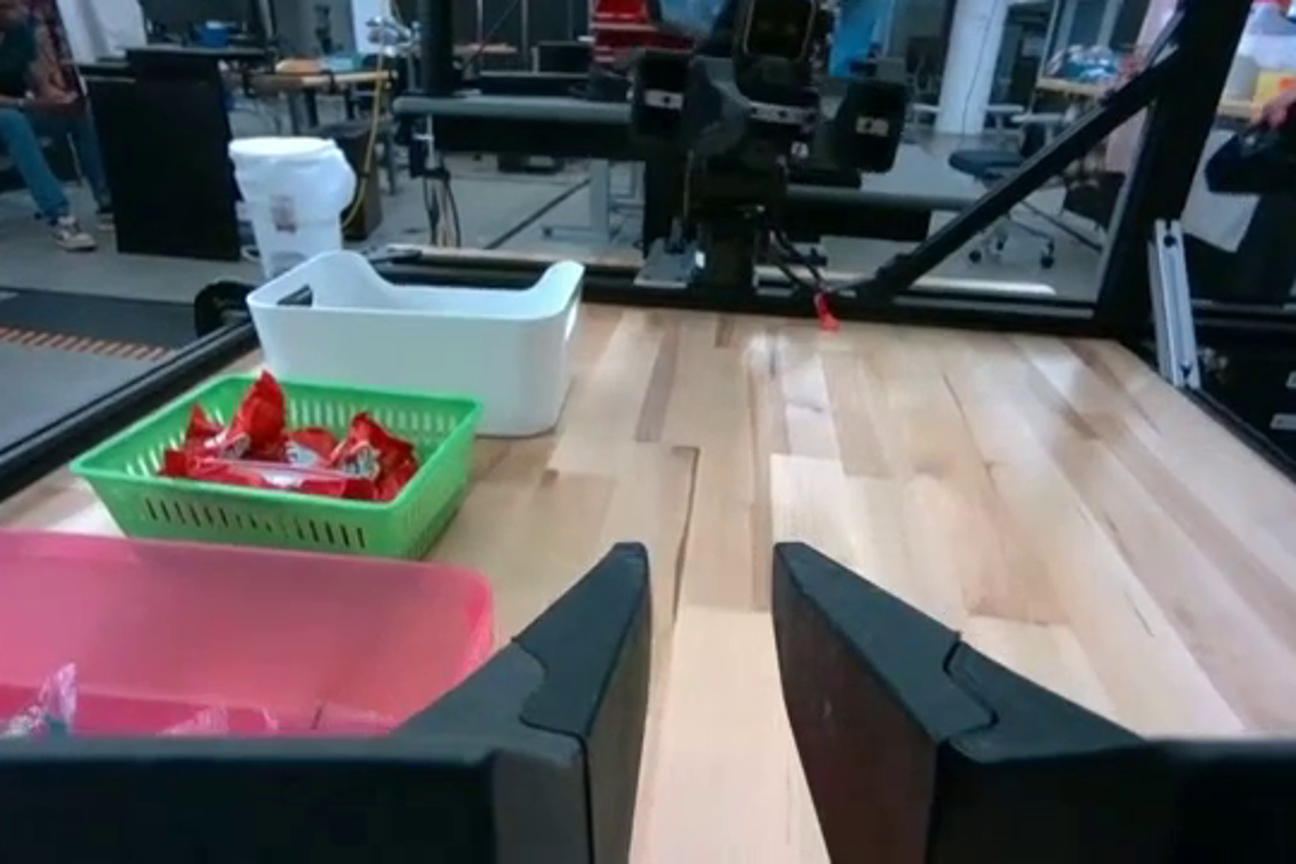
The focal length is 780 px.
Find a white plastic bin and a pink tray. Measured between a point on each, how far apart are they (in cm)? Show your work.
White plastic bin: pixel (474, 344), depth ≈ 45.6 cm
Pink tray: pixel (291, 634), depth ≈ 26.7 cm
Offset in the image plane ≈ 12.5 cm
Depth offset = 45.6 - 26.7 = 18.9 cm
Straight-line distance = sqrt(offset in the image plane^2 + depth offset^2) = sqrt(12.5^2 + 18.9^2) = 22.7 cm
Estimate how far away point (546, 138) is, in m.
1.062
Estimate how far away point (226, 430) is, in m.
0.370
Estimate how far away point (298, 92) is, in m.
4.547
